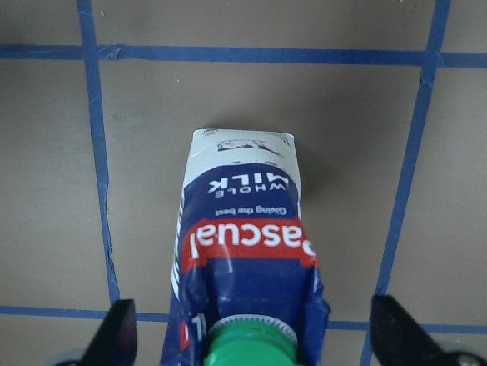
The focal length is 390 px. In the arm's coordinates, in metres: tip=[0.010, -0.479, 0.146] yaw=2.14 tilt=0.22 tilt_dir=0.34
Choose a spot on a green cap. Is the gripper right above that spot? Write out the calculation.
Green cap: pixel (251, 343)
Spot straight below the gripper: (246, 177)
Gap right in the picture ≈ 0.000 m
Gap up in the picture ≈ 0.015 m (measured in the arm's xy plane; from this camera angle, the point appears below the landing spot)
Picture right, in the arm's axes = (cos(yaw), sin(yaw)) = (cos(2.14), sin(2.14)) = (-0.539, 0.842)
Picture up, in the arm's axes = (-sin(yaw), cos(yaw)) = (-0.842, -0.539)
Move = gap right × picture right + gap up × picture up = 0.000 × (-0.539, 0.842) + 0.015 × (-0.842, -0.539) = (-0.013, -0.008) m
Target = tip + move = (0.010, -0.479) + (-0.013, -0.008) = (-0.003, -0.487) m
Length of the move = √((-0.013)² + (-0.008)²) = 0.015 m
Lined up (within 0.02 m)? 0.015 < 0.02, so yes
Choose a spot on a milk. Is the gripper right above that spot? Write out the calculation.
Milk: pixel (241, 216)
Spot straight below the gripper: (246, 177)
Gap right in the picture ≈ -0.003 m
Gap up in the picture ≈ 0.043 m (measured in the arm's xy plane; from this camera angle, the point appears below the landing spot)
Picture right, in the arm's axes = (cos(yaw), sin(yaw)) = (cos(2.14), sin(2.14)) = (-0.539, 0.842)
Picture up, in the arm's axes = (-sin(yaw), cos(yaw)) = (-0.842, -0.539)
Move = gap right × picture right + gap up × picture up = -0.003 × (-0.539, 0.842) + 0.043 × (-0.842, -0.539) = (-0.035, -0.026) m
Target = tip + move = (0.010, -0.479) + (-0.035, -0.026) = (-0.025, -0.505) m
Length of the move = √((-0.035)² + (-0.026)²) = 0.044 m
Lined up (within 0.02 m)? 0.044 ≥ 0.02, so no
